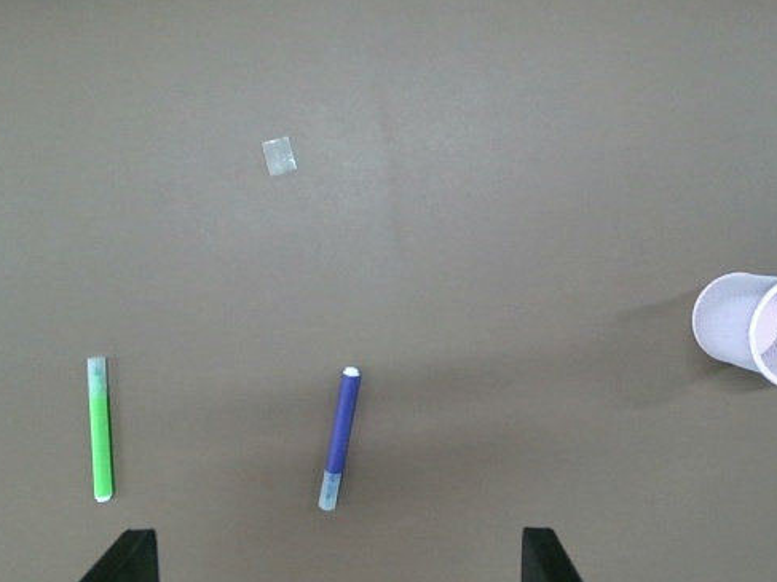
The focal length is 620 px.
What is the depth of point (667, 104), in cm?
51.5
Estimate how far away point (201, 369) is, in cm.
54.2
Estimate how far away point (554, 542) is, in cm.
13.8
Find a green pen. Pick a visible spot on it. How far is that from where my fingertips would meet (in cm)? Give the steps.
Where the fingertips would meet: at (341, 543), depth ≈ 16.4 cm
Green pen: at (96, 365), depth ≈ 53.3 cm
Forward = object depth - fingertip depth = 53.3 - 16.4 = 36.9 cm
Right of the fingertips ≈ -23.5 cm
Down from the fingertips ≈ -1.4 cm
Total distance = √(forward² + right² + down²) = √(36.9² + (-23.5)² + (-1.4)²) = 43.8 cm
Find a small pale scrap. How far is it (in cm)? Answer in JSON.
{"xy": [276, 150], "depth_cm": 51.9}
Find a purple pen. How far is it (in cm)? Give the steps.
Pixel: (351, 375)
Opposite edges: (326, 511), (353, 366)
Size in pixels = √((353 - 326)² + (511 - 366)²) = 147 px
Real size ≈ 13.3 cm
Depth = focal length × real size / size in pixels = 620 × 13.3 / 147 = 56.1 cm
